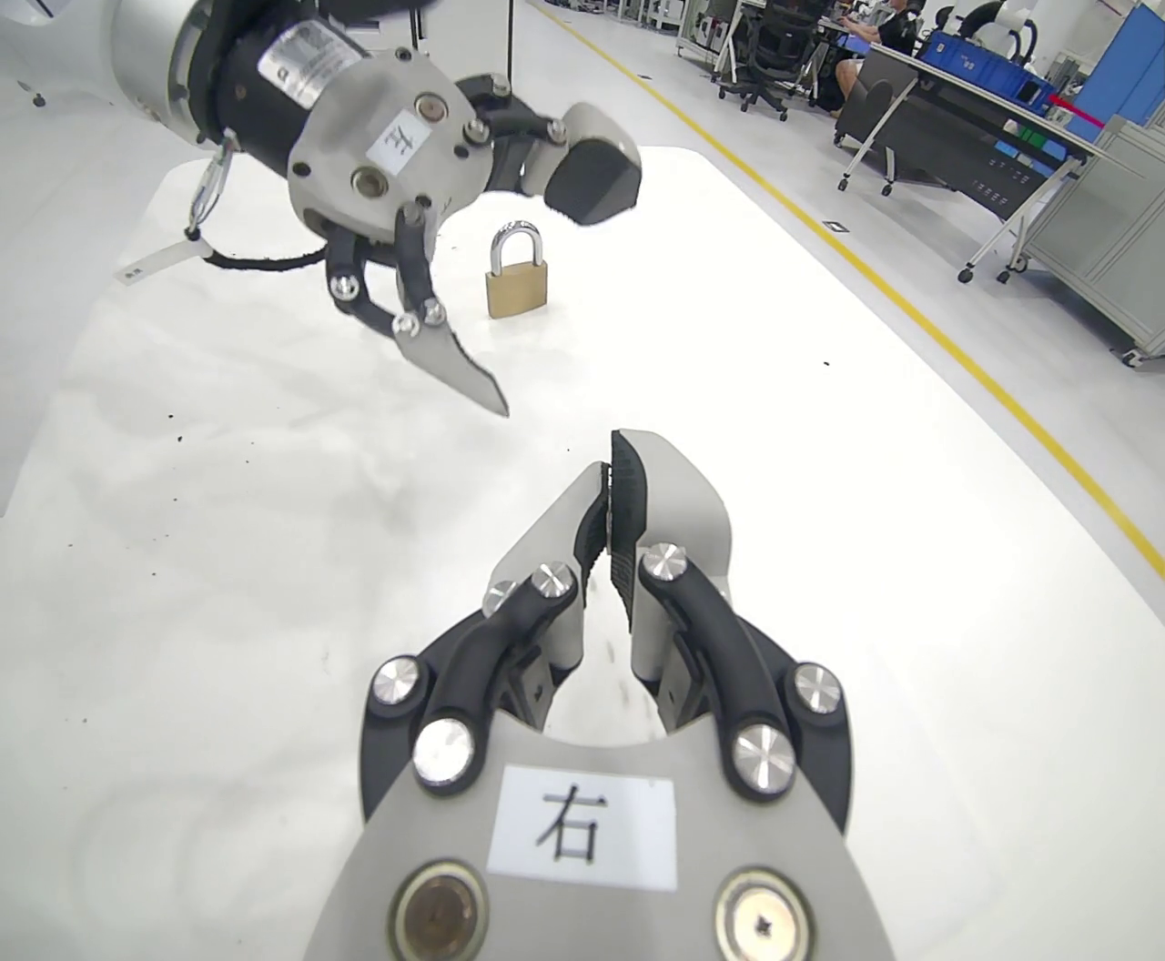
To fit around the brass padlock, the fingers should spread 3.9 cm.
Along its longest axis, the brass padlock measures 6.2 cm.
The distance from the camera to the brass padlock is 29.0 cm.
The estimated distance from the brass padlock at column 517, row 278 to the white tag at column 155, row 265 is 28.8 cm.
